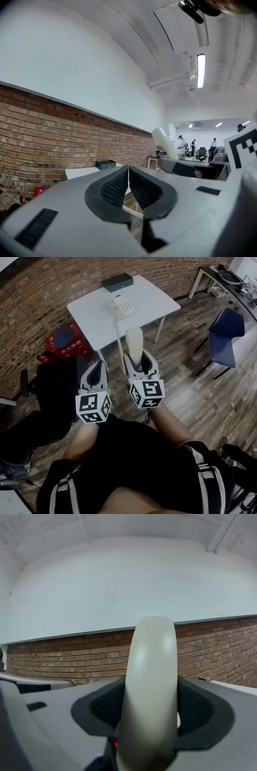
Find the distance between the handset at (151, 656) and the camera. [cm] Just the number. 10.2
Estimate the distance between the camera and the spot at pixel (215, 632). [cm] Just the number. 91.9
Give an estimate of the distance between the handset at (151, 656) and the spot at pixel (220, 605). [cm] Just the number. 135.4
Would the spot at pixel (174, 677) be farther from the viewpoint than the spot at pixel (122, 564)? No.
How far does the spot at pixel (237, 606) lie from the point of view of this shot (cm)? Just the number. 78.8
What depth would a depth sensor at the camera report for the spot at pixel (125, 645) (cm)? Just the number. 103.9
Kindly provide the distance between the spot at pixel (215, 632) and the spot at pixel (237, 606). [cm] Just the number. 54.6
